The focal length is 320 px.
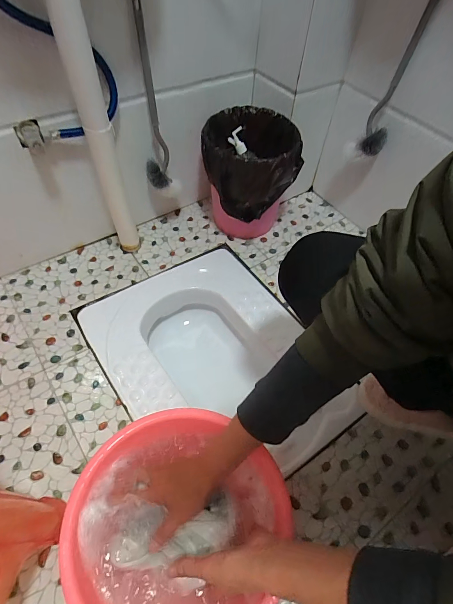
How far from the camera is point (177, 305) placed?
854mm

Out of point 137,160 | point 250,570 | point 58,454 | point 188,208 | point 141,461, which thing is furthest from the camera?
point 188,208

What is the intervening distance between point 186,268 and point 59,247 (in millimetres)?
324

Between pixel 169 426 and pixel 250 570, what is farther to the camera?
pixel 169 426

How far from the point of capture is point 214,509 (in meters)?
0.462

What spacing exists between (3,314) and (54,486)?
0.407 m

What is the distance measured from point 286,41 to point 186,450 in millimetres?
1038

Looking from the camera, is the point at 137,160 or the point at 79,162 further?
the point at 137,160

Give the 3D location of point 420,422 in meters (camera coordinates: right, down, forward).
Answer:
(0.364, 0.231, 0.580)

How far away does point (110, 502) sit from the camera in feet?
1.474

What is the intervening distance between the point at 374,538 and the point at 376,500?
59mm

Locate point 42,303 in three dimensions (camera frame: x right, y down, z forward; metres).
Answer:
(-0.426, 0.014, 0.760)

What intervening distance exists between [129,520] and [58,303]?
51.5 cm

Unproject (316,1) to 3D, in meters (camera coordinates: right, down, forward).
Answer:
(0.178, -0.575, 0.711)

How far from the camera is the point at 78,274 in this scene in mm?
826

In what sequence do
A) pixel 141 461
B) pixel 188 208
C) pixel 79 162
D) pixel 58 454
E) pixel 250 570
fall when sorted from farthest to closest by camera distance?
pixel 188 208, pixel 79 162, pixel 58 454, pixel 141 461, pixel 250 570

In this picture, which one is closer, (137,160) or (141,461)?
(141,461)

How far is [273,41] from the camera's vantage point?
92.4 cm

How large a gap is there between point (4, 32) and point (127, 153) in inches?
11.03

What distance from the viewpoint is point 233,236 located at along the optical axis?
968 mm

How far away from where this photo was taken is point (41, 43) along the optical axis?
584 mm

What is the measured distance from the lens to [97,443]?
571 millimetres

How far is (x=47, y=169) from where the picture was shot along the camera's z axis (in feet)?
2.357
